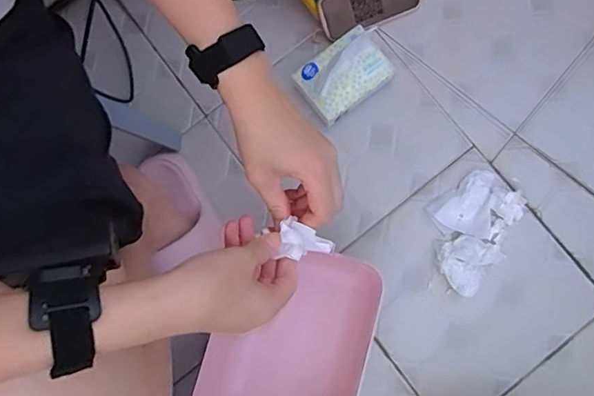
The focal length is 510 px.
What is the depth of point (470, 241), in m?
0.714
